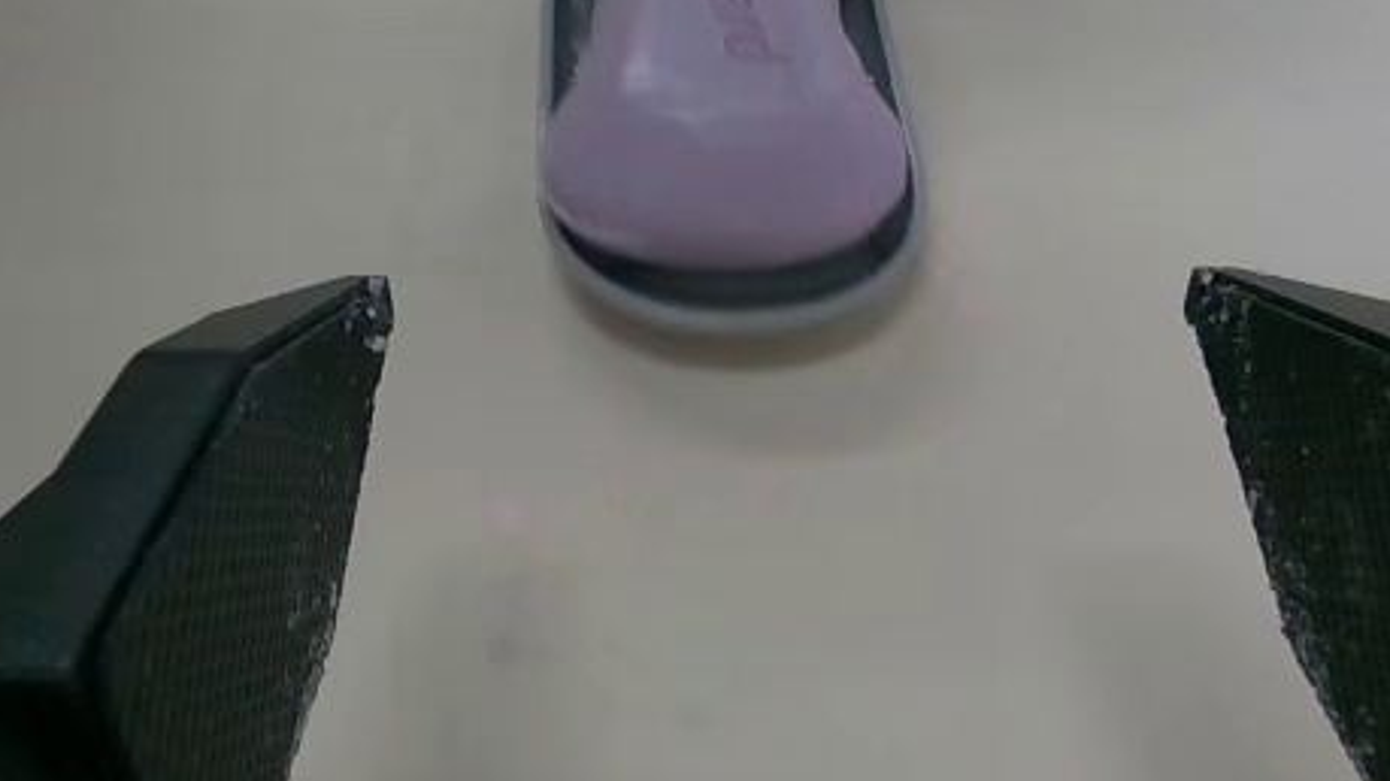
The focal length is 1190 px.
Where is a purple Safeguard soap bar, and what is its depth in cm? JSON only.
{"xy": [725, 143], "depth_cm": 15.3}
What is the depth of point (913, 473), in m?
0.142
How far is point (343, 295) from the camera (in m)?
0.093
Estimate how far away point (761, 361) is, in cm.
15.5
